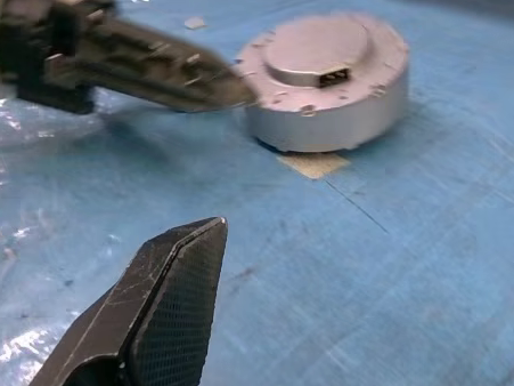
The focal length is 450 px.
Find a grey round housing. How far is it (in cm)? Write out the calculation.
Position in the image: (328, 75)
Endpoints: (256, 90), (407, 75)
Span in the image = sqrt((407 - 256)^2 + (90 - 75)^2) = 152 px
True span ≈ 7.5 cm
Distance = focal length * true span / span in the image = 450 * 7.5 / 152 = 22.2 cm
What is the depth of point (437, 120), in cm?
25.4
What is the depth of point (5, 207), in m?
0.200
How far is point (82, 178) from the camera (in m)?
0.216
